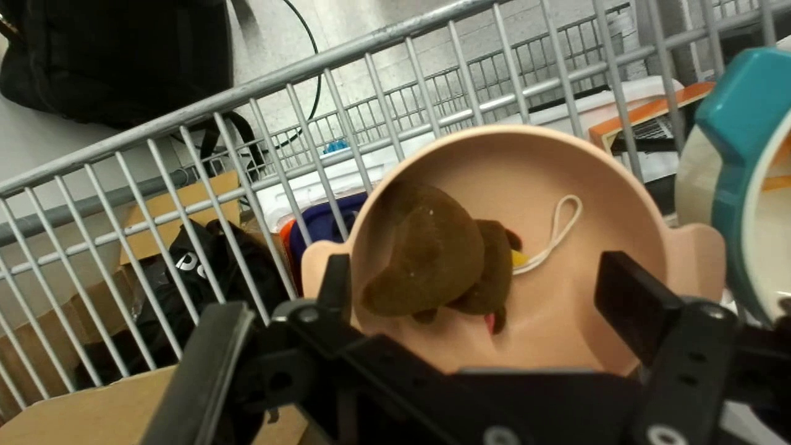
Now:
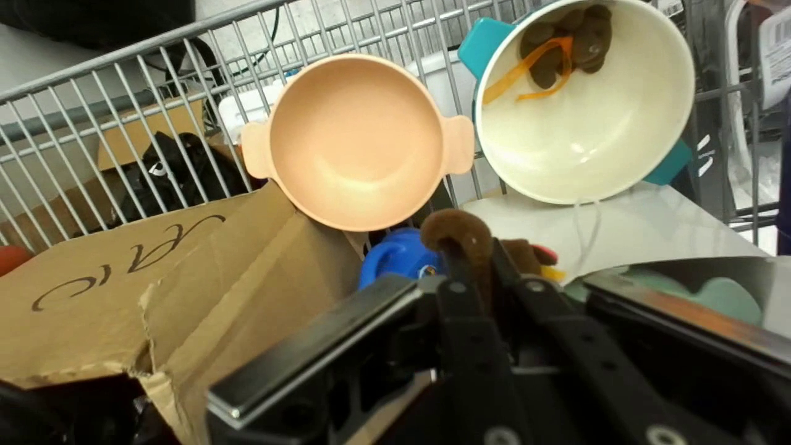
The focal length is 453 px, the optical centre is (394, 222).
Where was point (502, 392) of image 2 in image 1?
on the gripper
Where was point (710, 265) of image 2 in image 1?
out of view
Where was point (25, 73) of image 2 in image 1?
[46, 156]
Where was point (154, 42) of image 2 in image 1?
[176, 120]
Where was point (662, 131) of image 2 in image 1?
out of view
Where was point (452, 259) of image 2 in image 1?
on the gripper
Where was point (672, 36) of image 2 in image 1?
out of view
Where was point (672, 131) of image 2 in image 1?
out of view
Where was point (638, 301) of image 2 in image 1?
on the gripper
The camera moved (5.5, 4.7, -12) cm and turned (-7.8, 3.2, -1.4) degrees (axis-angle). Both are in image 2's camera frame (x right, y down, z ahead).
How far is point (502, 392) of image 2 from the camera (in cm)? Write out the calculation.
In image 1: it moves with the camera, so can't triangulate
Depth ≈ 7.9 cm
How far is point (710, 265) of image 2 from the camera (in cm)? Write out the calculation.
In image 1: out of view, so can't triangulate
Depth ≈ 22.5 cm
